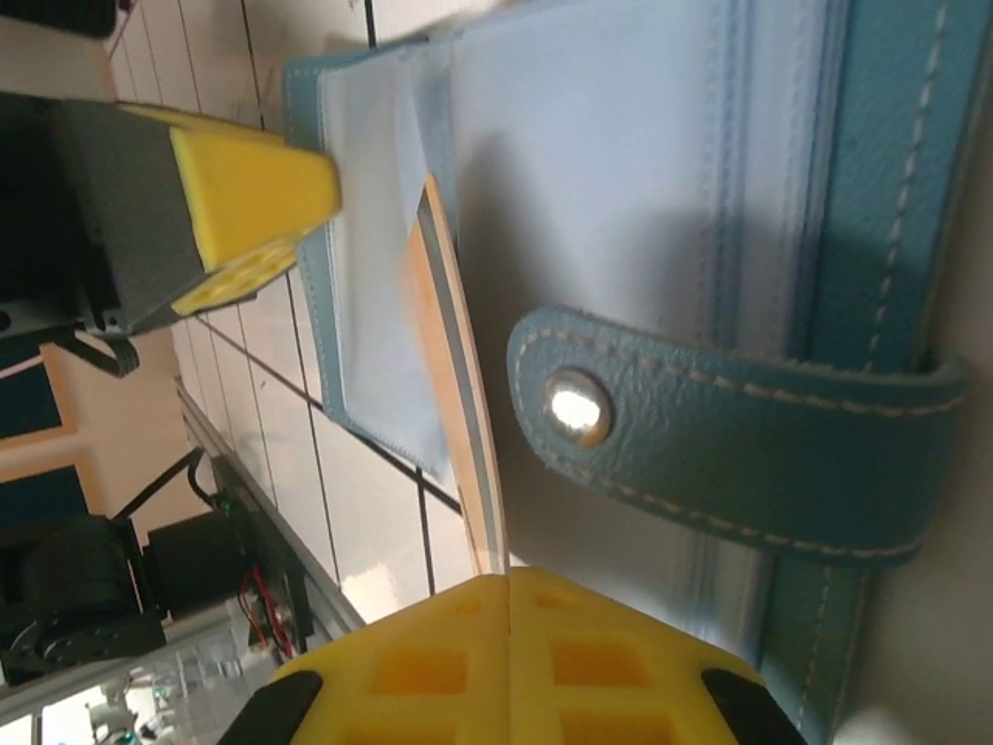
Before I go further, how long is the strap @ 815,461?
A. 0.051 metres
B. 0.028 metres
C. 0.008 metres
D. 0.015 metres
A
